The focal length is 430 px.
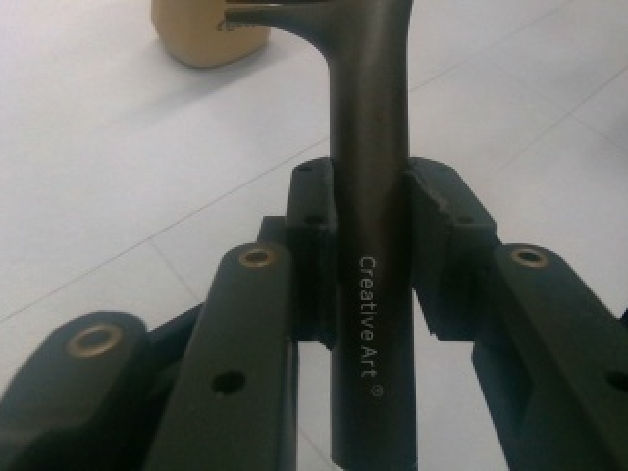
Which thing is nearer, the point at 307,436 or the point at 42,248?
the point at 307,436

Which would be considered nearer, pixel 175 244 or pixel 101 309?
pixel 101 309

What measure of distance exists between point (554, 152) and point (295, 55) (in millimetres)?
207

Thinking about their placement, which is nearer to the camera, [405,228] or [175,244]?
[405,228]

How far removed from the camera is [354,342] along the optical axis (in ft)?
0.311

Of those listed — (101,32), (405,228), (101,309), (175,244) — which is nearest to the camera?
(405,228)

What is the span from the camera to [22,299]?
0.209 metres

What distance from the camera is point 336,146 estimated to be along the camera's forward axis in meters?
0.105

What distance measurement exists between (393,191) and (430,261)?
0.020 m

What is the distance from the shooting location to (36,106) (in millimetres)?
279

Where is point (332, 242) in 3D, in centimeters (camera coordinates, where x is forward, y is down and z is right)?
(8.3, 0.1, 0.4)

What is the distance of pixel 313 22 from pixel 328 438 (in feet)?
0.533

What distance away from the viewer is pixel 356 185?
99 millimetres

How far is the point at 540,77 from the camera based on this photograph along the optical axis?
0.344 meters

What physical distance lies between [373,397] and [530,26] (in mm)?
424

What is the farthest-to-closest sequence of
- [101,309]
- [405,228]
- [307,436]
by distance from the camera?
[101,309] > [307,436] > [405,228]

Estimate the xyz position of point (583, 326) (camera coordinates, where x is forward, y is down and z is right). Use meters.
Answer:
(0.059, 0.013, 0.039)

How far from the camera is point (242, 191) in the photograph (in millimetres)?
255

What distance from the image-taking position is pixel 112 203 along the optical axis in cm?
24.4

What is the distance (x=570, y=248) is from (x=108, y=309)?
0.851 ft

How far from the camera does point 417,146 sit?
0.944 feet

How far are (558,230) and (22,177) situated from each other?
1.046 feet

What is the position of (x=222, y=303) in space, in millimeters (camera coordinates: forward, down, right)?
(68, 11, -14)
